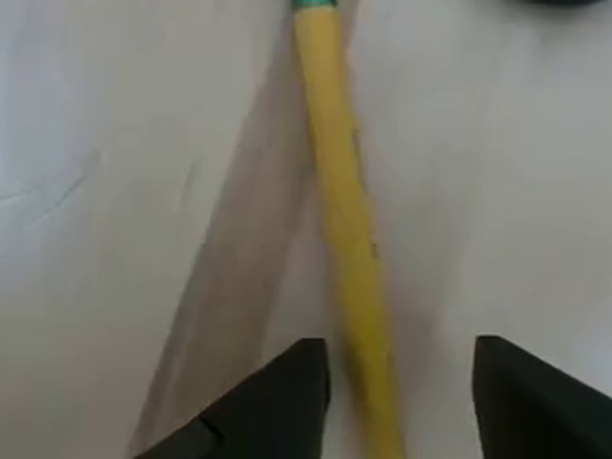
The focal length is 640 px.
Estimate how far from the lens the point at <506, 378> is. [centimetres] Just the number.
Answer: 8.6
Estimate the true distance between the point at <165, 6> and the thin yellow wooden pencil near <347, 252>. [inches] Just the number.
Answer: 1.6
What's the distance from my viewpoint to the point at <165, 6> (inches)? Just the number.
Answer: 3.4
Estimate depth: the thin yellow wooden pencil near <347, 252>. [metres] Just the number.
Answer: 0.089
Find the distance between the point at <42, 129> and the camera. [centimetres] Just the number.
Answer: 8.4
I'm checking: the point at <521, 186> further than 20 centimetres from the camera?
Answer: no
